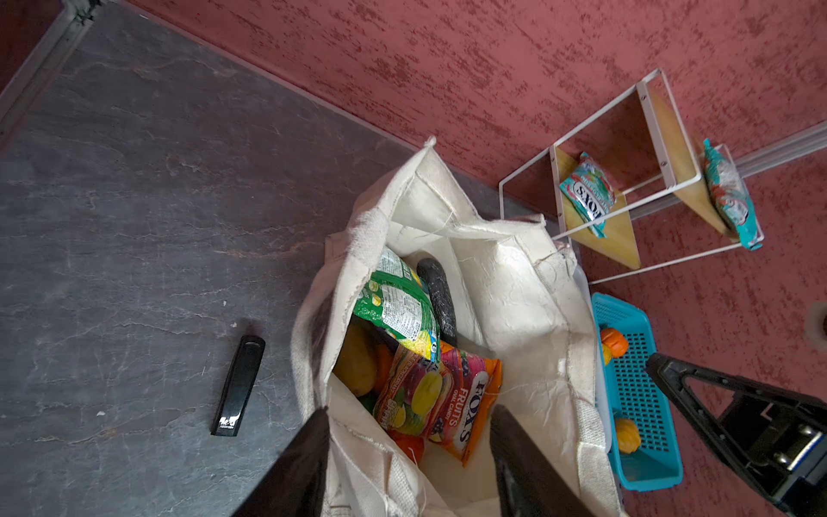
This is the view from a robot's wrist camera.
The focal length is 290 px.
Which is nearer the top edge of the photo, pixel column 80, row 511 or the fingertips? the fingertips
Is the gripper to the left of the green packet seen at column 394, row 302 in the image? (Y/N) N
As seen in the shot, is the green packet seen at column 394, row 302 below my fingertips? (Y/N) N
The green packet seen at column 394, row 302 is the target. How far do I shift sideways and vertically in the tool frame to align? left: 13 mm, down: 93 mm
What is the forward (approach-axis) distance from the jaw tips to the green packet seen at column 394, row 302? ~198 mm
